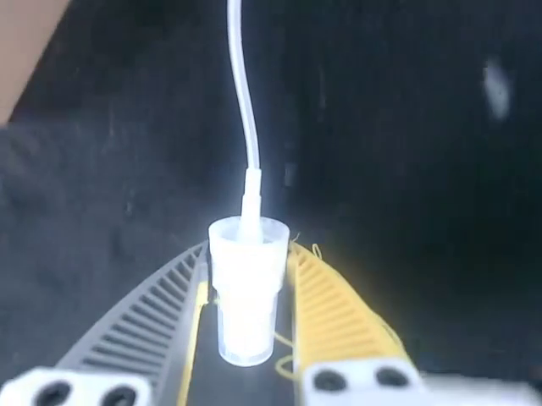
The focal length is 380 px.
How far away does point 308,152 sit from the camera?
0.138 metres

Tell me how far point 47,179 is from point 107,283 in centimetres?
4.9

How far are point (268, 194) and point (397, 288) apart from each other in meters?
0.065

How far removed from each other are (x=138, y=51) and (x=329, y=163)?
0.077m

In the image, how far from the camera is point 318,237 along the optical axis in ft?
0.492

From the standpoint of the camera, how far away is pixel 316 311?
0.102 metres

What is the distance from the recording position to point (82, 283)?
16.8 centimetres

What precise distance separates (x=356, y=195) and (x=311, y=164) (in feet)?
0.066

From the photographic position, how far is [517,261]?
148mm

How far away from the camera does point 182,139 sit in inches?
5.59

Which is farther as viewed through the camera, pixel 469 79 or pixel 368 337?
pixel 469 79

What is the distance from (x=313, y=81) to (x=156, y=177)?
6.8cm

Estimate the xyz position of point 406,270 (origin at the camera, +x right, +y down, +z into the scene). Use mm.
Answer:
(57, 28, 153)

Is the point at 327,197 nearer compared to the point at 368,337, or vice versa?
the point at 368,337

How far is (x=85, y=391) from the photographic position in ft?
0.232

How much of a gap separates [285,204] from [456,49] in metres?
0.076

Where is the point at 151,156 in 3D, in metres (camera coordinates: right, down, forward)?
(-0.042, -0.016, 0.145)

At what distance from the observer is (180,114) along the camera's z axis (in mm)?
139

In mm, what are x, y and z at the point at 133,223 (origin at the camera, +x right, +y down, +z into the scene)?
(-52, 10, 156)

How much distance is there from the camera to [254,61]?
5.12 inches
